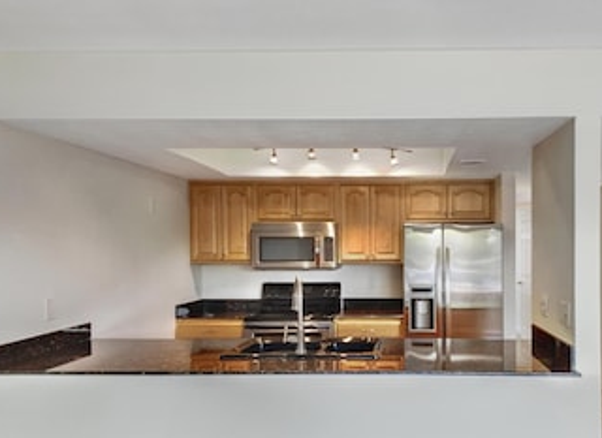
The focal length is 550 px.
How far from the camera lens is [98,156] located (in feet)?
12.3

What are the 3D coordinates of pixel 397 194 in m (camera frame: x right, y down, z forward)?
(0.92, -0.22, 5.10)

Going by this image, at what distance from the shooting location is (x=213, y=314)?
18.1 feet

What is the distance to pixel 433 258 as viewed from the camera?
4.68 metres

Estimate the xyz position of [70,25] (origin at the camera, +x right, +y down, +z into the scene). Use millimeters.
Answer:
(-887, -754, 2527)

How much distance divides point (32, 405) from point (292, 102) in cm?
190

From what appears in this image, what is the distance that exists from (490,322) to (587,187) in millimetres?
2442

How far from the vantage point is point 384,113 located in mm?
2550

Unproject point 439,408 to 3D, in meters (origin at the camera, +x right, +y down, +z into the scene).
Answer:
(0.65, 0.90, 2.44)

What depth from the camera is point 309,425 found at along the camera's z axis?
2571 mm

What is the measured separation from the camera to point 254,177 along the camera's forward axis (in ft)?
17.1

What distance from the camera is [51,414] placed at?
2812 mm

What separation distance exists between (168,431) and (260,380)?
0.51 meters

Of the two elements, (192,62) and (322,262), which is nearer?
(192,62)

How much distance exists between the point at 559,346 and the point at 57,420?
2.47 metres

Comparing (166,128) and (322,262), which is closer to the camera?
(166,128)

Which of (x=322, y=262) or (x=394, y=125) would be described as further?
(x=322, y=262)

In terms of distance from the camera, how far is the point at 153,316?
14.8ft

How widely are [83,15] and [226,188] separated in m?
3.00

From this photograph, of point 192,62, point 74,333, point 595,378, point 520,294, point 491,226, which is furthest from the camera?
point 520,294

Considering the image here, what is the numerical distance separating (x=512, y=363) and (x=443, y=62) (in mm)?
1483

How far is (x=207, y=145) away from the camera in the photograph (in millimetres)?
3336

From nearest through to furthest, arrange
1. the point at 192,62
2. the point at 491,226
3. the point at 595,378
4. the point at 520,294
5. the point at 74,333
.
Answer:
the point at 595,378 → the point at 192,62 → the point at 74,333 → the point at 491,226 → the point at 520,294
